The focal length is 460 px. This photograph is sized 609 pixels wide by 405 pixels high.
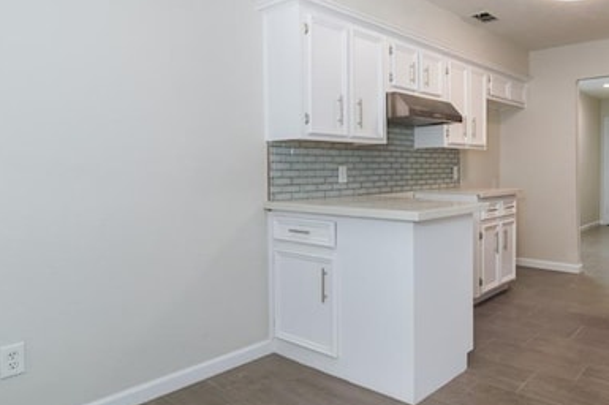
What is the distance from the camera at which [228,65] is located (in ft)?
9.31

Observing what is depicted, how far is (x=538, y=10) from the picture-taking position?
3.65 meters

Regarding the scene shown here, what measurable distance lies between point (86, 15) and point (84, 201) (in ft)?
2.89

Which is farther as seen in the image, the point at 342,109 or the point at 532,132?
the point at 532,132

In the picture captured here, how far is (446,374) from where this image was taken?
2.46 m

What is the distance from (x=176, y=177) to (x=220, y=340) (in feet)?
3.27

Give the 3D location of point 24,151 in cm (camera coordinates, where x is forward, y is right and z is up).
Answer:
(220, -119, 23)

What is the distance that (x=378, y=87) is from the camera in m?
3.23

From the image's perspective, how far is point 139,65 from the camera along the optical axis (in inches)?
98.4

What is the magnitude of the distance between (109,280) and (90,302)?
0.12m

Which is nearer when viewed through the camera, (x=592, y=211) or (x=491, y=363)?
(x=491, y=363)

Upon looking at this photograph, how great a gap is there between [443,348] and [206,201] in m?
1.56

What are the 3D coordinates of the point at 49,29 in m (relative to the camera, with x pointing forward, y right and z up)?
(2.24, -1.12, 0.78)

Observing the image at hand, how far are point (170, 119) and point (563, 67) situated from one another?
14.2 feet

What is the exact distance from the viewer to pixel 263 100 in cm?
300

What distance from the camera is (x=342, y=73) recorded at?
2.98 meters

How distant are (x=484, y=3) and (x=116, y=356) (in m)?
3.58

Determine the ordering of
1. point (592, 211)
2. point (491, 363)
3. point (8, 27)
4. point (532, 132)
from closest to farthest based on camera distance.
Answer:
point (8, 27) < point (491, 363) < point (532, 132) < point (592, 211)

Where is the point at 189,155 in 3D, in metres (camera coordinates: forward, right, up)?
(2.69, -0.62, 0.27)

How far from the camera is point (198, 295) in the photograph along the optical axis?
2771mm

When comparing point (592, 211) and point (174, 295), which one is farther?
point (592, 211)

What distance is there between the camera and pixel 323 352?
2705 millimetres

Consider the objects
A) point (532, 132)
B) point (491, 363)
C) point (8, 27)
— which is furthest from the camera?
point (532, 132)
